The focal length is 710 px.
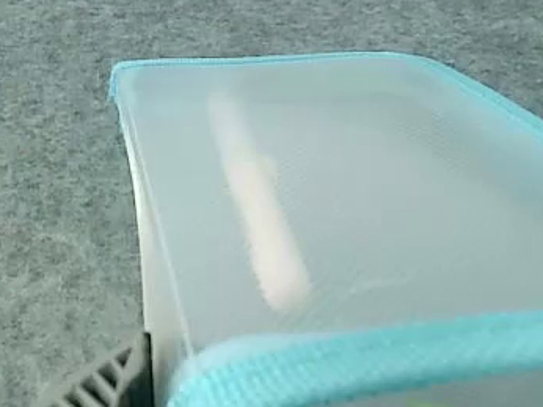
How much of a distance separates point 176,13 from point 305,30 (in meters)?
0.060

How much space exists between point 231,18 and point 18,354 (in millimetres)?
190

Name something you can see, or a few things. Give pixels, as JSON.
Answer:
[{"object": "pouch", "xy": [358, 186]}]

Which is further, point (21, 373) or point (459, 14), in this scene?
point (459, 14)

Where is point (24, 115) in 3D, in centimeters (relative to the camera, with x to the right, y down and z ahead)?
(-9.8, -3.5, 27.7)

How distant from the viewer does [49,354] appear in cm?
20.9

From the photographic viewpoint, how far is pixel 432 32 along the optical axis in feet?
1.104

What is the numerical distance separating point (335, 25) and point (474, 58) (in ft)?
0.211

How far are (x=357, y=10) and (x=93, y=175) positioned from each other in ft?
0.523

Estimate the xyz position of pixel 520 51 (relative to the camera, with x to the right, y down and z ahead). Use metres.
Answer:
(0.111, -0.068, 0.331)

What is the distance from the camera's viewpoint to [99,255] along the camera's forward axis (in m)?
0.232

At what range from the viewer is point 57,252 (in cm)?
23.3

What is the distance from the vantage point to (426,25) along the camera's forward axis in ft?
1.113

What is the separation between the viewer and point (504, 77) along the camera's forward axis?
0.320 metres

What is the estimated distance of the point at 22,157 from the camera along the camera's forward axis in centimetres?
26.2

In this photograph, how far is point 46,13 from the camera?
32.5cm
